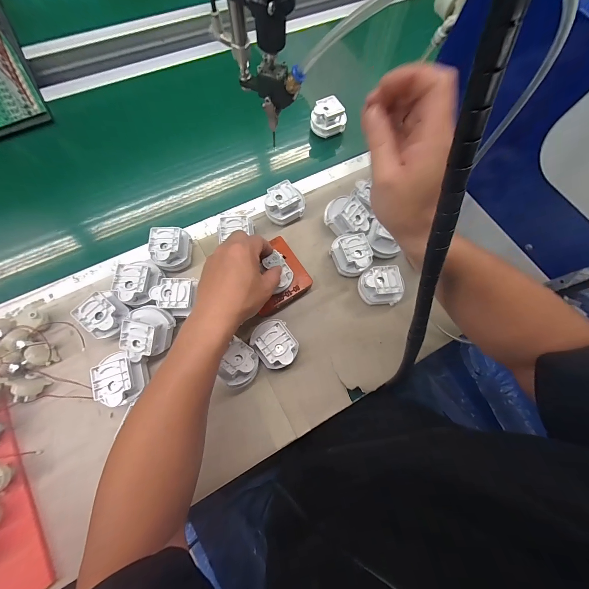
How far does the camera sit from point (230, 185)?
499 millimetres

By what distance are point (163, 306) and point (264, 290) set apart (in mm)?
161

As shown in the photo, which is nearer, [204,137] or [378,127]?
[378,127]

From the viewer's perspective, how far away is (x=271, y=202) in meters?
0.427

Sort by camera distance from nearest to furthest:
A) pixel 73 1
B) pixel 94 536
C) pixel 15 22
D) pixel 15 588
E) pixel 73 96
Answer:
pixel 94 536 → pixel 15 588 → pixel 73 96 → pixel 15 22 → pixel 73 1

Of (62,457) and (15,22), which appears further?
(15,22)

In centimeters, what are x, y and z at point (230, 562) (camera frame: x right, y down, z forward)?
(-11.4, 47.5, 45.9)

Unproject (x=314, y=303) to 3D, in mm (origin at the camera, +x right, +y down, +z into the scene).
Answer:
(34, 15, 442)

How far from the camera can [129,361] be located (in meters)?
0.345

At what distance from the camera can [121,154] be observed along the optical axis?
2.466 feet

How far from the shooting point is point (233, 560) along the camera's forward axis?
46.2cm

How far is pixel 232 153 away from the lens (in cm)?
92.6

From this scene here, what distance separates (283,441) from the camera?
1.181 ft

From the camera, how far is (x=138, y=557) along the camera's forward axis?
0.692 feet

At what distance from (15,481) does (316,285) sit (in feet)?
1.556

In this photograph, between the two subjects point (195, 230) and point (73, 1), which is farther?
point (73, 1)

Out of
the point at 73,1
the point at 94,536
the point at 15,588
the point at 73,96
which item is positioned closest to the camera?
the point at 94,536

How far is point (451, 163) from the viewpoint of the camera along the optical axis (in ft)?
0.501

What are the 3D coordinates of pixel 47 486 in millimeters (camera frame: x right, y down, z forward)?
(-317, 246, 331)

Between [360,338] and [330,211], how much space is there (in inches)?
8.58

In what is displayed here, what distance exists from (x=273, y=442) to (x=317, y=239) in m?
0.325

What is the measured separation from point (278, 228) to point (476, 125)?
35.5 cm

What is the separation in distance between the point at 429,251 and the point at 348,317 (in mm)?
244
